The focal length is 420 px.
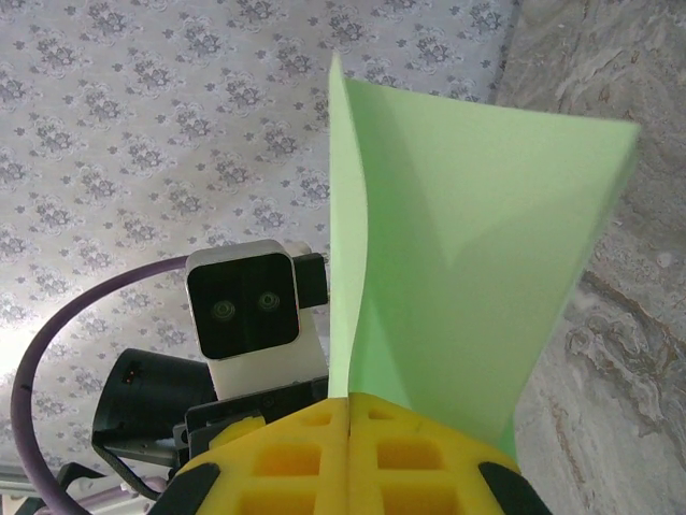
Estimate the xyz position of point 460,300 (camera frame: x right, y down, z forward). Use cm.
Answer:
(2.9, 1.1, 10.3)

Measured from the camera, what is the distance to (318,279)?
0.592 ft

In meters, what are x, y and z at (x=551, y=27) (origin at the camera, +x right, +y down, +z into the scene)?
(0.235, -0.261, 0.470)

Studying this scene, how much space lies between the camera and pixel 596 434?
1.005 feet

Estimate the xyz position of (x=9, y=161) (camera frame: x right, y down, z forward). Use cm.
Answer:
(-48.1, -13.8, 60.0)

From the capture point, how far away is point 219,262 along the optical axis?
165mm

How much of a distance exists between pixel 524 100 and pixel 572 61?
8.9 cm

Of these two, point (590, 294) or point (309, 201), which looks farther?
point (309, 201)

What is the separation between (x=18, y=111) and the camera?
1.915 ft

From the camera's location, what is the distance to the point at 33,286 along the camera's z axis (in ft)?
2.122

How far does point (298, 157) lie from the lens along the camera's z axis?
24.77 inches

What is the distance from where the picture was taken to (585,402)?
1.059ft

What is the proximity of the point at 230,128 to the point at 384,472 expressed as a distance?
61.6cm

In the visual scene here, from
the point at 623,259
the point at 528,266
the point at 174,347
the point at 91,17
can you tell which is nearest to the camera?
the point at 528,266

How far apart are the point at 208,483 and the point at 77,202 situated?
68.7cm

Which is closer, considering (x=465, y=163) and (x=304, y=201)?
(x=465, y=163)

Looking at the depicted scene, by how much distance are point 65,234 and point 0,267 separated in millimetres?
111

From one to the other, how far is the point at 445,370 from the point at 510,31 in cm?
65.1

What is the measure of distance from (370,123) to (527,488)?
0.085 metres

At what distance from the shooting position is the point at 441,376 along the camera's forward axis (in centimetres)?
10.4

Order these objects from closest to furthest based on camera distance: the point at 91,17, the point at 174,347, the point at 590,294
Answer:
the point at 590,294 < the point at 91,17 < the point at 174,347

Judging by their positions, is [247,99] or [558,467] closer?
[558,467]

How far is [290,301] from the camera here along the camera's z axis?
178mm
